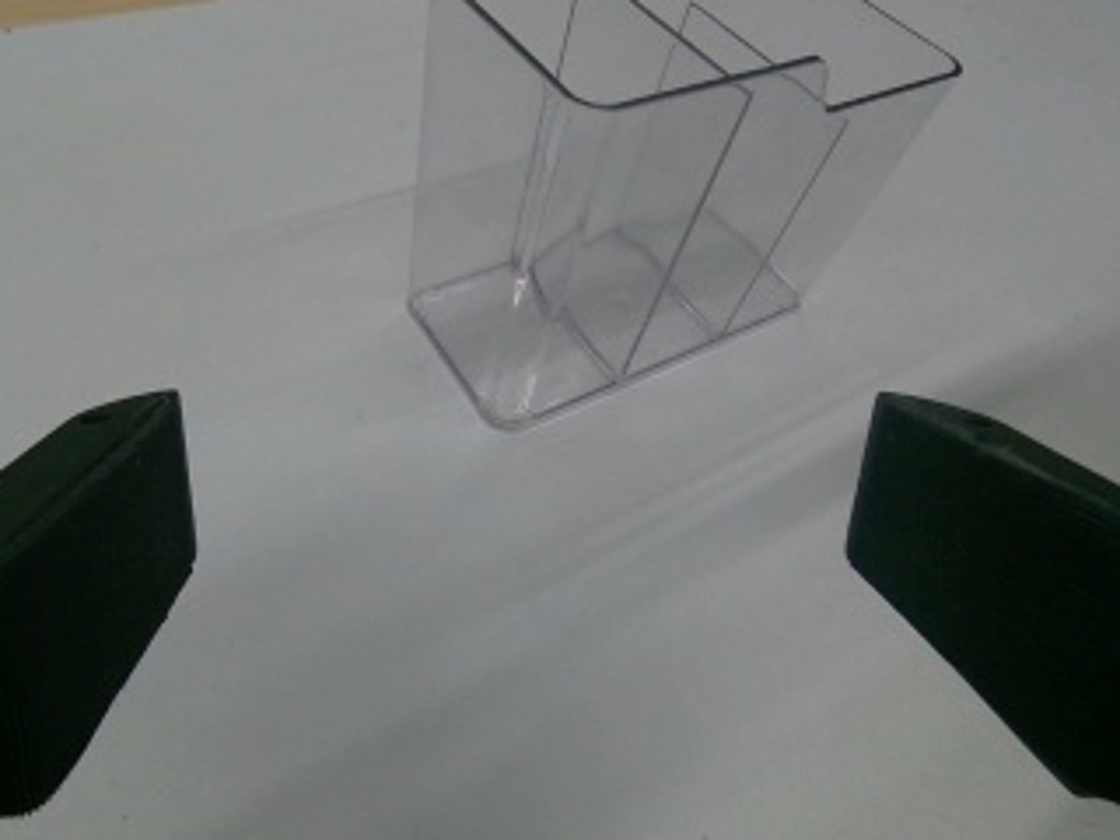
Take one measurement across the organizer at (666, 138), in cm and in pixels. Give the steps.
Physical span ≈ 13.0 cm
Edge pixels: (414, 213), (859, 213)
Span in the image = 859 − 414 = 445 px
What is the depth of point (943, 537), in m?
0.084
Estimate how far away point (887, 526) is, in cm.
9.1
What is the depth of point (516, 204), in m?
0.163
